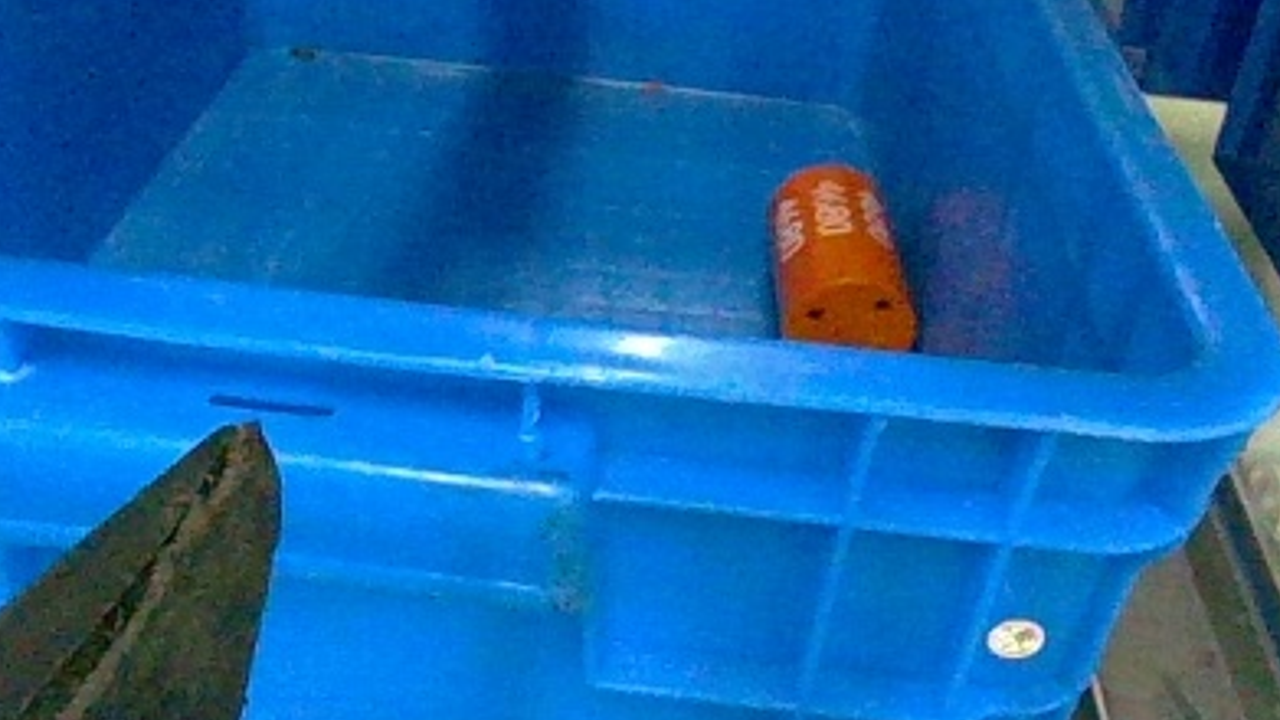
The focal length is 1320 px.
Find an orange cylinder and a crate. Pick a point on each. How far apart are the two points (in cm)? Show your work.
Orange cylinder: at (829, 240), depth ≈ 45.7 cm
Crate: at (306, 80), depth ≈ 60.8 cm
Gap in the image plane ≈ 23.2 cm
Depth gap = 60.8 - 45.7 = 15.1 cm
Straight-line distance = sqrt(gap in the image plane^2 + depth gap^2) = sqrt(23.2^2 + 15.1^2) = 27.7 cm
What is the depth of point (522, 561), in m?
0.20
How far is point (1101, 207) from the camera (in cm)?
27.1
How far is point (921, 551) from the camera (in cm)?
21.8
